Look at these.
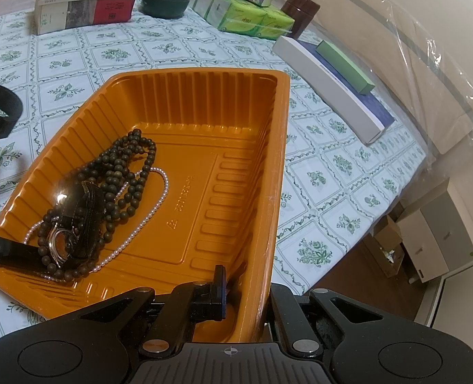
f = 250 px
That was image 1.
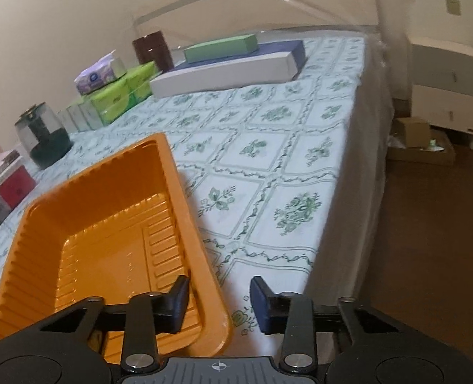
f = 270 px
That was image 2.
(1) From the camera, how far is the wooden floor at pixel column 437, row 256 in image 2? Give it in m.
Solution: 0.650
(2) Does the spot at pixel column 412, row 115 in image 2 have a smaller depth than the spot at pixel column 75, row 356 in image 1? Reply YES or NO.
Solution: NO
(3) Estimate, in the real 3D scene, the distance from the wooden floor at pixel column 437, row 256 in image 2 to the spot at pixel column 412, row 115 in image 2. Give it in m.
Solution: 0.689
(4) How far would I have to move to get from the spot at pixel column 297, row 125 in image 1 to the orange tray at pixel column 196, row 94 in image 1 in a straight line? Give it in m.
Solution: 0.252
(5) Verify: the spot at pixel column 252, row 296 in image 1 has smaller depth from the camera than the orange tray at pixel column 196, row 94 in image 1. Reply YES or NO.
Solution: YES
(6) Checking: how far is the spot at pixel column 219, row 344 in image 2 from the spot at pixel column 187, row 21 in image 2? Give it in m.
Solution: 1.807
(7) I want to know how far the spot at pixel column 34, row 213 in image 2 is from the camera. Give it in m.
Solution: 0.265
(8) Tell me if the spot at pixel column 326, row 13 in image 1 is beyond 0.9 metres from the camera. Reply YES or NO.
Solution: YES
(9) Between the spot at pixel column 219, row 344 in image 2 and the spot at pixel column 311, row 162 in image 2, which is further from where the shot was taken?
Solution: spot at pixel column 311, row 162 in image 2
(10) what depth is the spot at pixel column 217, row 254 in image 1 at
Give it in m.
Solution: 0.167
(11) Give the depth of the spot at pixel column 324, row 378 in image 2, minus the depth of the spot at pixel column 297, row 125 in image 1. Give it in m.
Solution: -0.397
